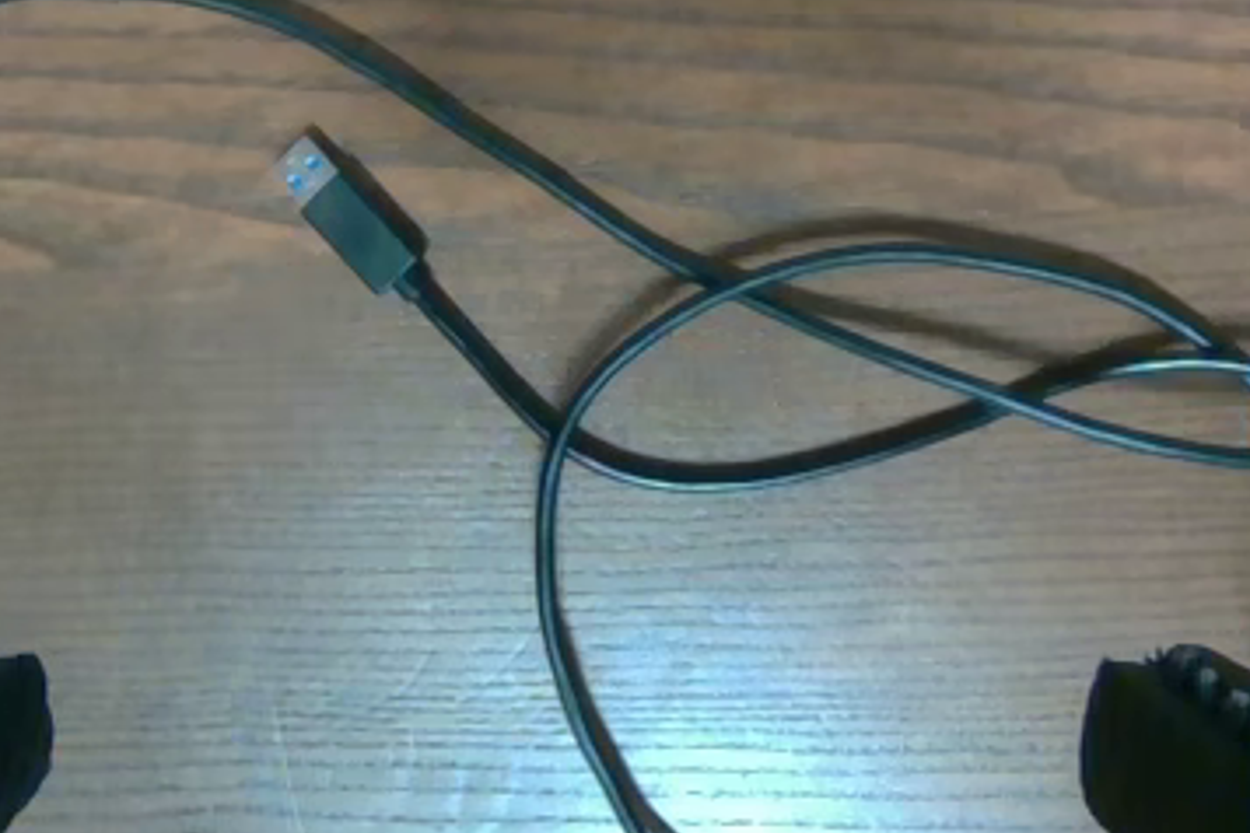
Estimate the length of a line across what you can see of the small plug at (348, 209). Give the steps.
Physical size ≈ 4.1 cm
Edge pixels: (287, 149), (409, 270)
Apparent size = √((409 − 287)² + (270 − 149)²) = 172 px
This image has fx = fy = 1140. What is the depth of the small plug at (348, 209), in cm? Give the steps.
Distance from the camera = focal length × physical size ÷ apparent size = 1140 × 4.1 ÷ 172 = 27.2 cm
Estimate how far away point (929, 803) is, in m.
0.269
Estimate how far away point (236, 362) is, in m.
0.271
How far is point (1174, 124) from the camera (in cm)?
26.6
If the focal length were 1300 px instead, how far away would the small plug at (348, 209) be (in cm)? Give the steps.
Distance from the camera = focal length × physical size ÷ apparent size = 1300 × 4.1 ÷ 172 = 31.0 cm
